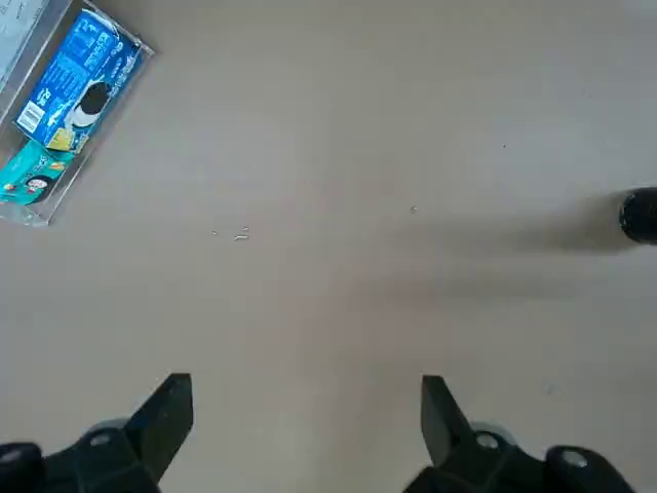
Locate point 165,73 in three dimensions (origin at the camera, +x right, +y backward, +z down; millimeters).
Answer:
(-239, -576, -260)

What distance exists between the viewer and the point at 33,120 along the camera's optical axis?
0.521m

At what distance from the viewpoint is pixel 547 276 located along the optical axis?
0.615 m

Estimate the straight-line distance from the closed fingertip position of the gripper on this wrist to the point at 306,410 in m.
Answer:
0.535

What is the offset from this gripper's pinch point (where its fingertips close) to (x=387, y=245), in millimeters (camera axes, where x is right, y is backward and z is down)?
(96, -454, -60)

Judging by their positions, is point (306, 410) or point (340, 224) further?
point (306, 410)

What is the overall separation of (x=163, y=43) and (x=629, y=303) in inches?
31.86

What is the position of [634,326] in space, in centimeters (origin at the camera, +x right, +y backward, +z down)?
(48.4, -62.6, 11.7)

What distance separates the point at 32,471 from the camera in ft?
0.301

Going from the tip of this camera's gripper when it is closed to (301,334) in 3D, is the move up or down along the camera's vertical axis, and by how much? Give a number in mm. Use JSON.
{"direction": "down", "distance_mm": 79}

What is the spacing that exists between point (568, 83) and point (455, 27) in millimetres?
184

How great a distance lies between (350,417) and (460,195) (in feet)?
1.293

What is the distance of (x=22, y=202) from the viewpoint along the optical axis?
0.581 m

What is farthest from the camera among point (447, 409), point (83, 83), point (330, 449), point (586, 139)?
point (330, 449)

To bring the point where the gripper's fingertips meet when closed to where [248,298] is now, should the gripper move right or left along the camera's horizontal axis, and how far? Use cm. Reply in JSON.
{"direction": "left", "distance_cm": 11.8}

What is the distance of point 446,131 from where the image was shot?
585 millimetres

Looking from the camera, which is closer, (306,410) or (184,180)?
(184,180)

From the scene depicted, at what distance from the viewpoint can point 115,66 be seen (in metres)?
0.536

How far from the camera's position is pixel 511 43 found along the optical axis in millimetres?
567

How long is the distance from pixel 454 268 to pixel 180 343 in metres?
0.448

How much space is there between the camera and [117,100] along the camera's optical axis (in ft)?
1.886

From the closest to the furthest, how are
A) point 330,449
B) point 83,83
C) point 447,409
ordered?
point 447,409, point 83,83, point 330,449

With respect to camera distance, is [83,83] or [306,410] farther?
[306,410]

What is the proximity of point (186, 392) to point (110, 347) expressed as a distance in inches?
23.30

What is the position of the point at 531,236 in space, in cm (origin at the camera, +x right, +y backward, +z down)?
(30.8, -60.7, -2.4)

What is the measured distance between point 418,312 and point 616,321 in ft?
1.037

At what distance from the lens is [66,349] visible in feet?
2.088
